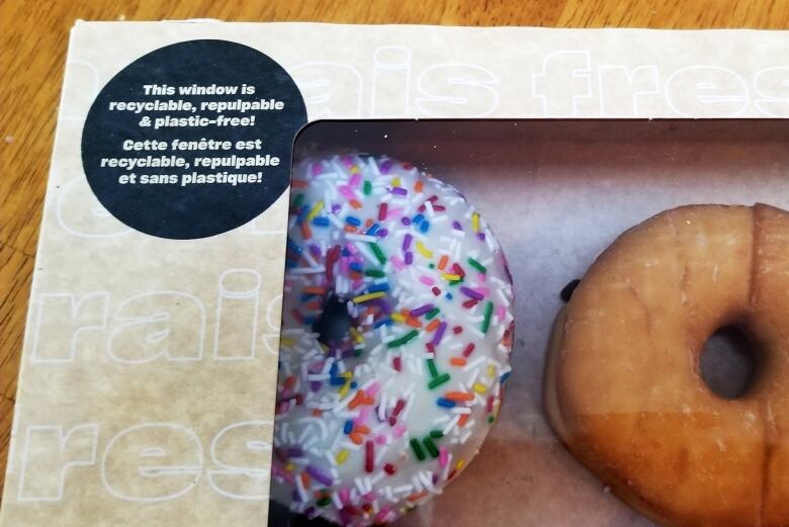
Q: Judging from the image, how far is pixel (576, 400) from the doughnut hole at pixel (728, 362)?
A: 4.3 cm
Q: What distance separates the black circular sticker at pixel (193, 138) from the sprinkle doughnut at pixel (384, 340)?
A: 6.4 cm
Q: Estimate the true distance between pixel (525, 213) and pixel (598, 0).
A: 5.9 cm
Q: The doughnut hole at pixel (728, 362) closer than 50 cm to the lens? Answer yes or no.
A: Yes
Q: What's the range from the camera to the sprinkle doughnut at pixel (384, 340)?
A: 28.7 cm
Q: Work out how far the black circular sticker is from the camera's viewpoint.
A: 27.8 cm
